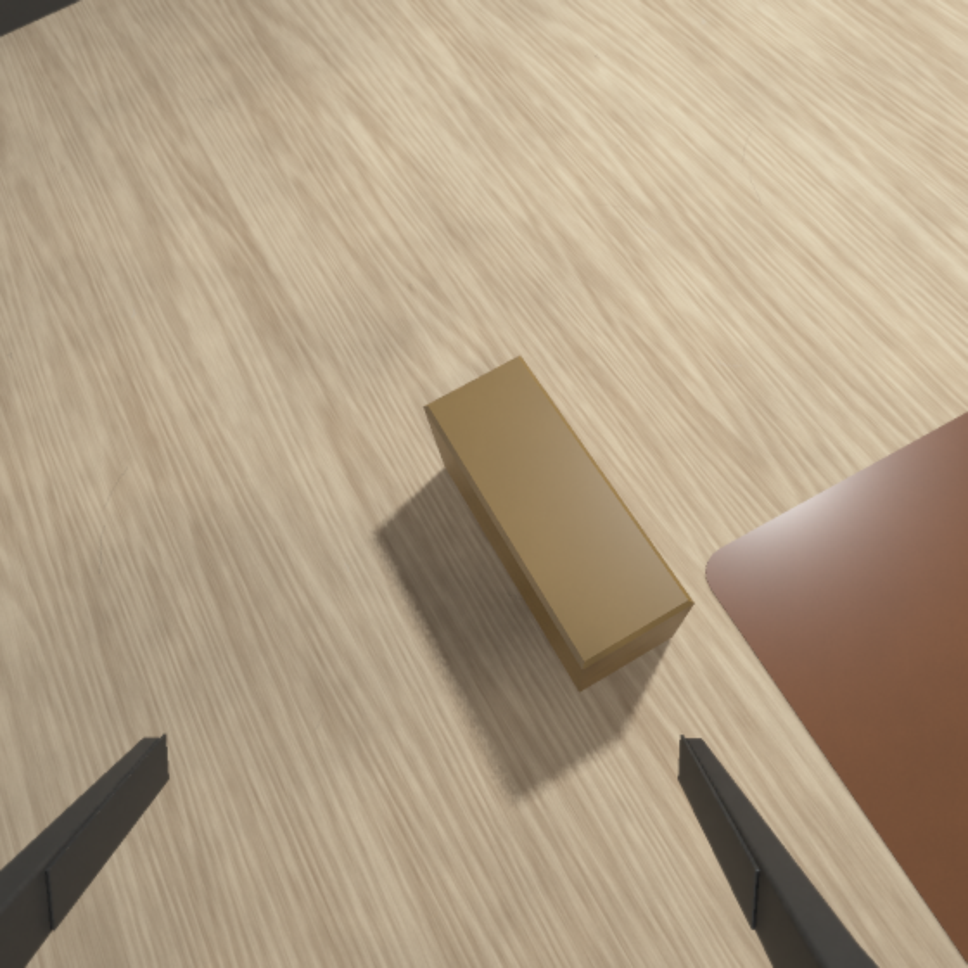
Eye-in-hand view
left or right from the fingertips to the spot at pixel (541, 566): right
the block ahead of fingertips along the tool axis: 7.2 cm
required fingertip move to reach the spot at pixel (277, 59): left: 9.1 cm, up: 22.9 cm, forward: 26.9 cm
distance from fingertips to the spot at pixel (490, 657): 10.2 cm
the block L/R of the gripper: right
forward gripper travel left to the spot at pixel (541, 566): 6.6 cm
